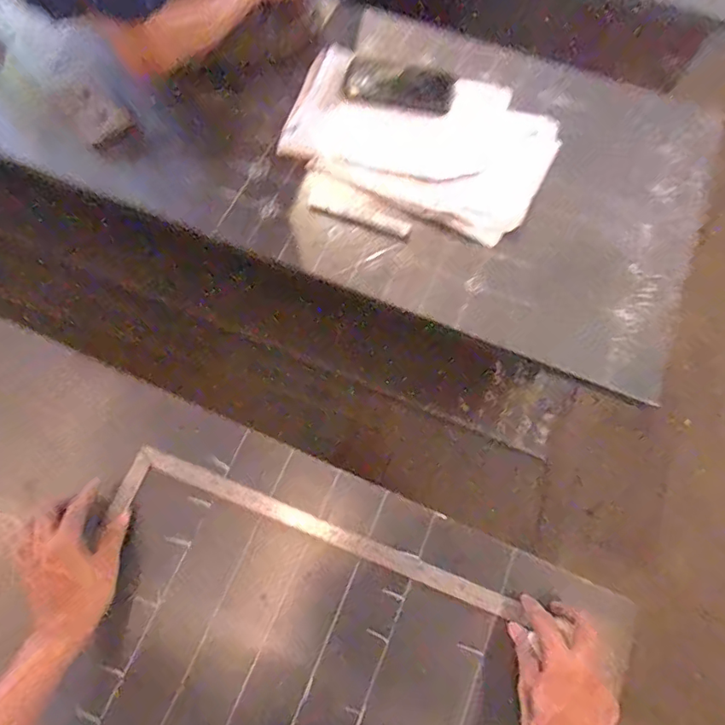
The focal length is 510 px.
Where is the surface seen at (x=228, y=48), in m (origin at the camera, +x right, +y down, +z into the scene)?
(-0.205, -0.480, 0.762)

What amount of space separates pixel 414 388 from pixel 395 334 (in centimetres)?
7.2

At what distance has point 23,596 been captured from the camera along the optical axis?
0.505 meters

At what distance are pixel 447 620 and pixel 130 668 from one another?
0.337 m

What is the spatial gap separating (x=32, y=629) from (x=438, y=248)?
0.632 metres

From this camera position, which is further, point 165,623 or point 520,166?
point 520,166

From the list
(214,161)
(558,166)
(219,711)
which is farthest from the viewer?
(214,161)

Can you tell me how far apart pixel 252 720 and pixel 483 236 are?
24.79 inches

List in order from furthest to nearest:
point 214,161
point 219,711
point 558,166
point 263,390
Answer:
1. point 214,161
2. point 558,166
3. point 263,390
4. point 219,711

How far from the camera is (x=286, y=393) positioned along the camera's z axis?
65.3 centimetres

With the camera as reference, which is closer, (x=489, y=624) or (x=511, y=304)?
(x=489, y=624)

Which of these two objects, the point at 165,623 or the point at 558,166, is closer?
the point at 165,623

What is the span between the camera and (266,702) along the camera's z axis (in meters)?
0.528

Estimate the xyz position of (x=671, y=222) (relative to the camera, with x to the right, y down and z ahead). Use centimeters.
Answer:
(42.7, -19.4, 70.2)

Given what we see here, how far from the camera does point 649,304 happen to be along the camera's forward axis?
0.657m

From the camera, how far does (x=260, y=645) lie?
0.552 m

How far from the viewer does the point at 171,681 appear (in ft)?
1.747

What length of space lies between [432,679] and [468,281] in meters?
0.466

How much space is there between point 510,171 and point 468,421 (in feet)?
1.219

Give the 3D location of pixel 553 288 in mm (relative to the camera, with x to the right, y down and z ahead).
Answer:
(254, -98, 674)

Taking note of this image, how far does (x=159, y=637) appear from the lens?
0.544 meters

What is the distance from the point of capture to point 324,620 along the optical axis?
558 millimetres

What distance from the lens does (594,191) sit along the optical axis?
713 millimetres
